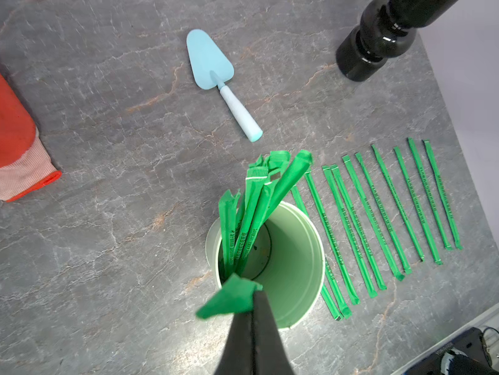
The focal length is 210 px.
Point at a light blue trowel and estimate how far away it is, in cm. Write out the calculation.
Pixel: (212, 67)
Edges: (186, 39), (262, 133)
Size in the image = sqrt((262 - 186)^2 + (133 - 39)^2) = 121 px
Actual size ≈ 19.6 cm
Distance from the camera = focal length * actual size / size in the image = 210 * 19.6 / 121 = 34.0 cm
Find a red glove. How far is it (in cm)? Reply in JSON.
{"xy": [11, 145], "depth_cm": 27.9}
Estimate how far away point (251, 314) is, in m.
0.078
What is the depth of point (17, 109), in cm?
28.4
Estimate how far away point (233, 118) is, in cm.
37.0
